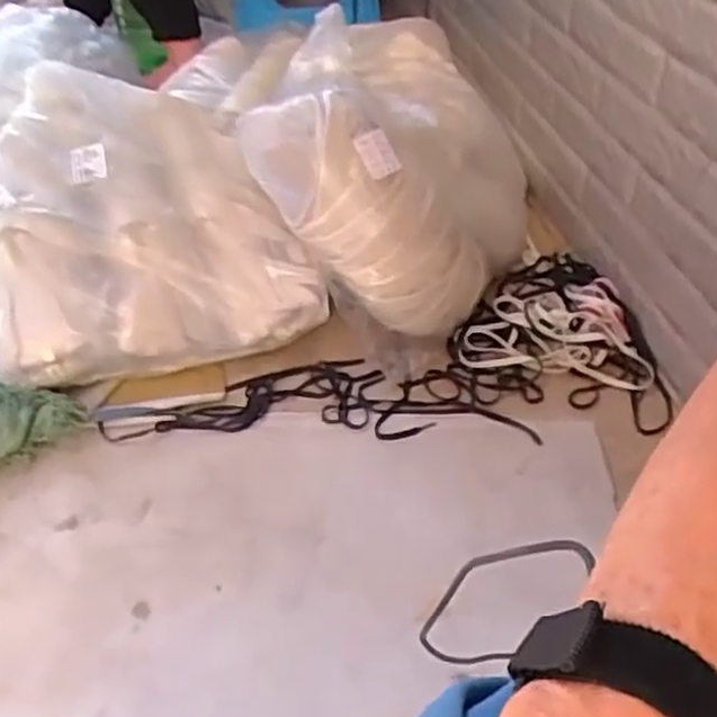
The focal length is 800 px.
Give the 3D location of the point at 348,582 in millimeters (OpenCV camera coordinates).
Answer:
(-10, 220, 773)

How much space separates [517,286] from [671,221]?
0.881ft

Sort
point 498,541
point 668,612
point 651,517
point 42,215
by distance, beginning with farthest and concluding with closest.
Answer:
point 42,215 → point 498,541 → point 651,517 → point 668,612

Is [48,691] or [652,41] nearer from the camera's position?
[48,691]

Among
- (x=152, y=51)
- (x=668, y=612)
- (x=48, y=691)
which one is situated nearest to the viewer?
(x=668, y=612)

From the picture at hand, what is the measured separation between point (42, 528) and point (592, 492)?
0.60 metres

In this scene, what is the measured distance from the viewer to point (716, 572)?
0.743 ft

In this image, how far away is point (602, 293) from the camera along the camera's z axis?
40.37 inches

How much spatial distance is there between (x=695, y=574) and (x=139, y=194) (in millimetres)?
906

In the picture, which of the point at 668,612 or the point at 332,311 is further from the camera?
the point at 332,311

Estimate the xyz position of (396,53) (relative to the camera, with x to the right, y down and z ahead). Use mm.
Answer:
(53, -421, 1115)

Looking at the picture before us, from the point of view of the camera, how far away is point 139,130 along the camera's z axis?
3.450 feet

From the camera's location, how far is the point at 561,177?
3.947 ft

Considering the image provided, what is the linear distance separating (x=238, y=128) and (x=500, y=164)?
0.37 m

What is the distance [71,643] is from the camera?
74.6 centimetres

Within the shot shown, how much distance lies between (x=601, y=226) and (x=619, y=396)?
0.24 m

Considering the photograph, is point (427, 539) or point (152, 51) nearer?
point (427, 539)

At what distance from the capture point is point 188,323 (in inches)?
39.36

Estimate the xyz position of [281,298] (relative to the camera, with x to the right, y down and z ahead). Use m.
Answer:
(-0.098, -0.076, 1.023)

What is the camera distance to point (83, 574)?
80.9 cm

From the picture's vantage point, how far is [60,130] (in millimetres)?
1074

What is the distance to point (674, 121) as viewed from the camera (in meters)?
0.90

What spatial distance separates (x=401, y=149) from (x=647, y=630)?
821 mm
